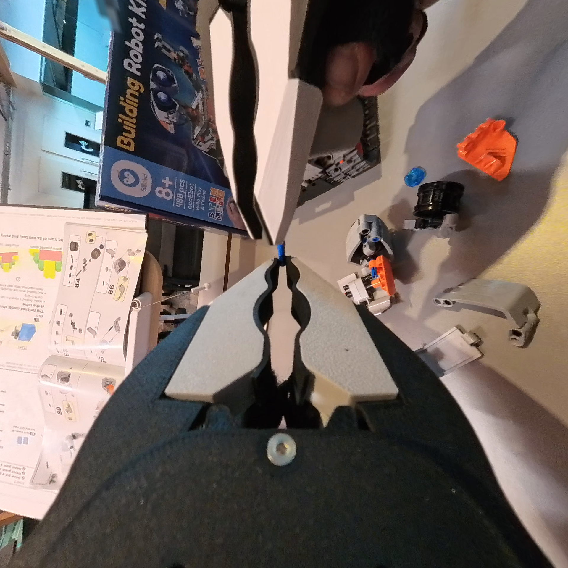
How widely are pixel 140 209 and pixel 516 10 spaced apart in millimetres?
390

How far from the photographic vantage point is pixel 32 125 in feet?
15.786

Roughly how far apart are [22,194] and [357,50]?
7378mm

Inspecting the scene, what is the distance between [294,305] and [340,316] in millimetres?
24

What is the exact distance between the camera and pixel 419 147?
21.2 cm

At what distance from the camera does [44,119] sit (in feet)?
16.027

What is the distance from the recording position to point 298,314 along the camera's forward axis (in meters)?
0.106

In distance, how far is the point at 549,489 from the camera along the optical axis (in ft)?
0.456

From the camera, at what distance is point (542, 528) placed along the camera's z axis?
14.0 centimetres

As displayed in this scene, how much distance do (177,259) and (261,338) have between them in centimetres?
151.0

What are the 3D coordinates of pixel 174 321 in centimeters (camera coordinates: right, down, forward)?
(-159.3, 55.1, 348.3)

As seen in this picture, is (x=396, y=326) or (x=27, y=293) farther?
(x=27, y=293)

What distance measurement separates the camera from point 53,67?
4.639 metres

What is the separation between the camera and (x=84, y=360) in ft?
1.062

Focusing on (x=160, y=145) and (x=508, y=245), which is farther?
(x=160, y=145)

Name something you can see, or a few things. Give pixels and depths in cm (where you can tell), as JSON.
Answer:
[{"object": "grey panel", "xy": [491, 298], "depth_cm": 15.0}, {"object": "small blue pin", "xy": [280, 250]}, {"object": "black wheel", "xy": [436, 196], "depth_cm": 17.3}]

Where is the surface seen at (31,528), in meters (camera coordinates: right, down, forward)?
(-1.225, 1.185, 1.155)

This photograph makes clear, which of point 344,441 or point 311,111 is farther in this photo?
point 311,111
